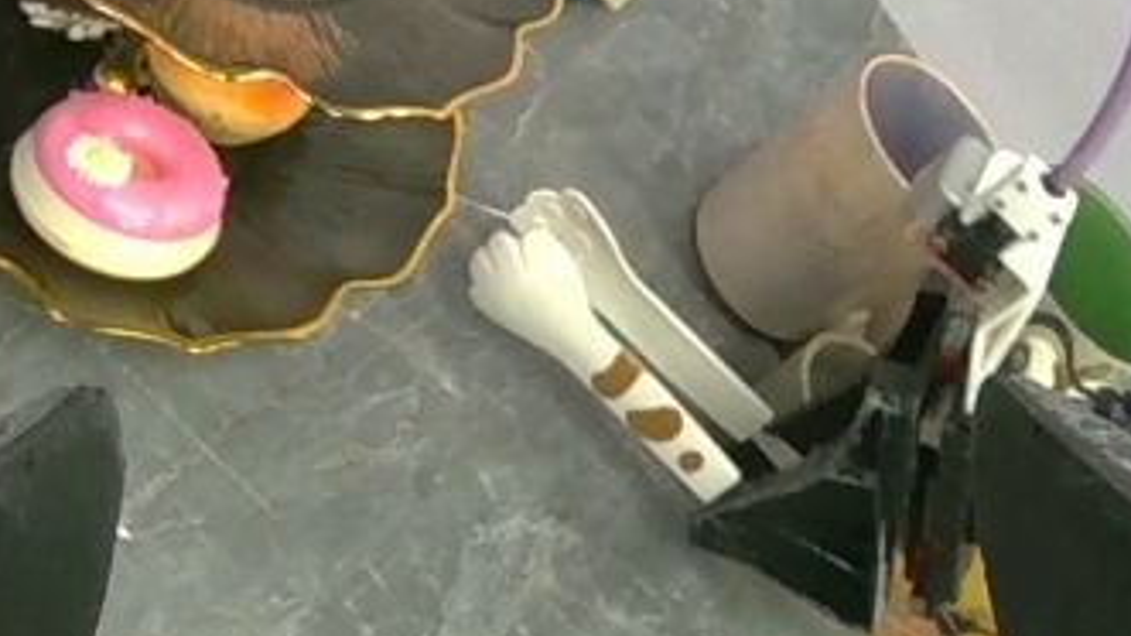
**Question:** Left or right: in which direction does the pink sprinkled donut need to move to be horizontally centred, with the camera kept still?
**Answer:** Right

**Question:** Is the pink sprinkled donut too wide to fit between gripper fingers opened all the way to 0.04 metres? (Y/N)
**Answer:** Y

